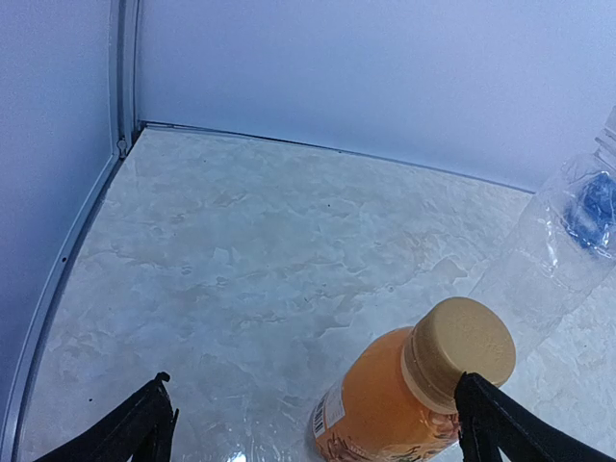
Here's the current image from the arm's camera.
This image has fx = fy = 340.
Which sits in front relative to the camera, the surface at column 587, row 369 or the tan cap @ column 461, row 349? The tan cap @ column 461, row 349.
Can you tell how far the short orange plastic bottle @ column 374, row 405 is from the camera? Roughly 11.8 centimeters.
what is distance of the surface at column 477, row 18 to the camera Roughly 34.9 centimeters.
depth of the surface at column 256, row 251 Roughly 27.3 centimeters.
The surface at column 291, row 326 or the surface at column 494, row 15, which one's closer? The surface at column 291, row 326.
Estimate the distance that separates the tan cap @ column 461, row 349 and the surface at column 256, row 251. Roughly 19.8 centimeters.
What distance is the surface at column 424, row 309 from the camera at? Roughly 26.9 centimeters.
Estimate depth: the surface at column 508, row 157. Roughly 51.4 centimeters.
